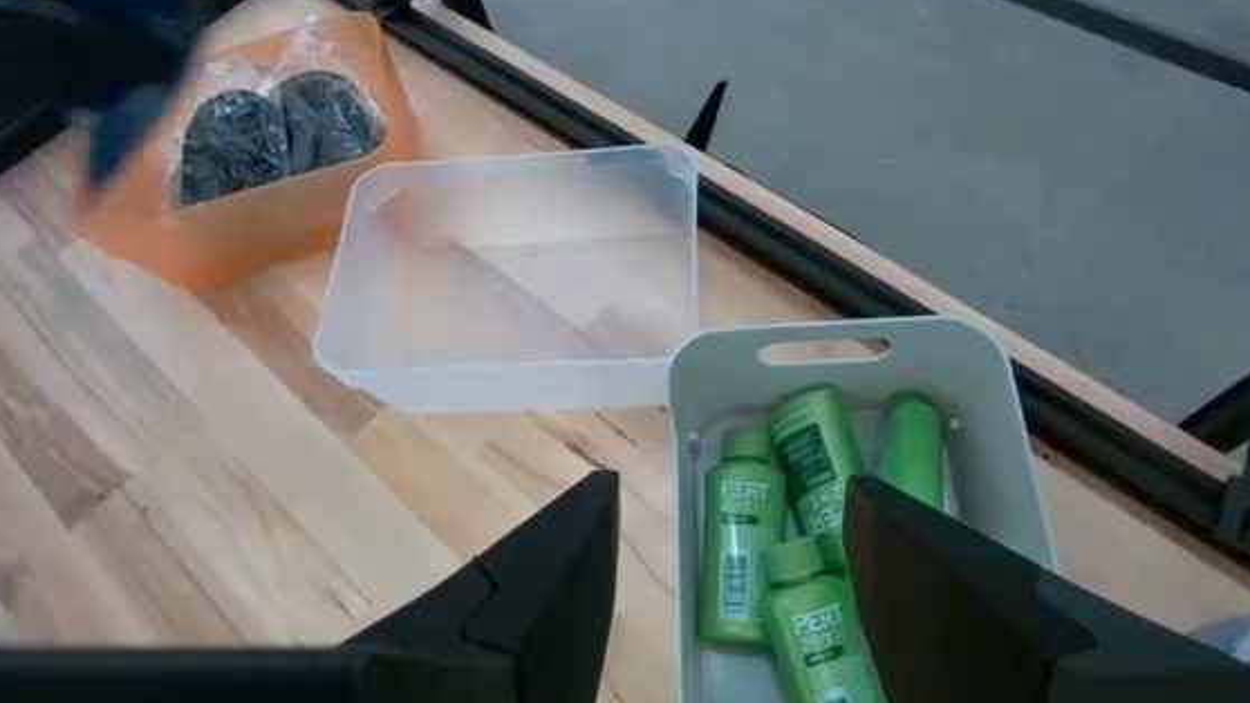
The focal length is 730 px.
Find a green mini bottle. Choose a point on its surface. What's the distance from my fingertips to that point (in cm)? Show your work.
Where the fingertips would meet: pixel (734, 504), depth ~ 10.9 cm
Green mini bottle: pixel (744, 491), depth ~ 33.5 cm
Ahead = object depth - fingertip depth = 33.5 - 10.9 = 22.6 cm
Right of the fingertips ~ 2.7 cm
Down from the fingertips ~ 3.3 cm
Straight-line distance = sqrt(ahead**2 + right**2 + down**2) = sqrt(22.6**2 + 2.7**2 + 3.3**2) = 23.0 cm
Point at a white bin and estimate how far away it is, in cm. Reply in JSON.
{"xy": [944, 361], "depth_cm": 32.1}
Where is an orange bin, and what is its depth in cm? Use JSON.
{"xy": [207, 242], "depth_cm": 42.5}
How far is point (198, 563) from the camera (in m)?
0.379
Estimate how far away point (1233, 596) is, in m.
0.318
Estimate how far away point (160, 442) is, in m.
0.413
